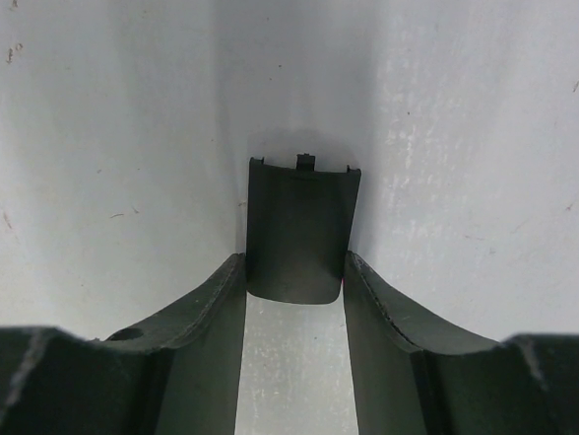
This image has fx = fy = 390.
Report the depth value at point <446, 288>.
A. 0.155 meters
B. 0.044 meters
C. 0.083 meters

A

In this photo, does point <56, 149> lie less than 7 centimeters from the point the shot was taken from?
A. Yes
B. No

B

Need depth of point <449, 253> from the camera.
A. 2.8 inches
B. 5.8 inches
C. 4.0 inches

B

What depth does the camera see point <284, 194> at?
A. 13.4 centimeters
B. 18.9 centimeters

A

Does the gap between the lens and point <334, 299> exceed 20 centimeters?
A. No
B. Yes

A

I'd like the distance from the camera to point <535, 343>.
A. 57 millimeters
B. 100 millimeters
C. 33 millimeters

C

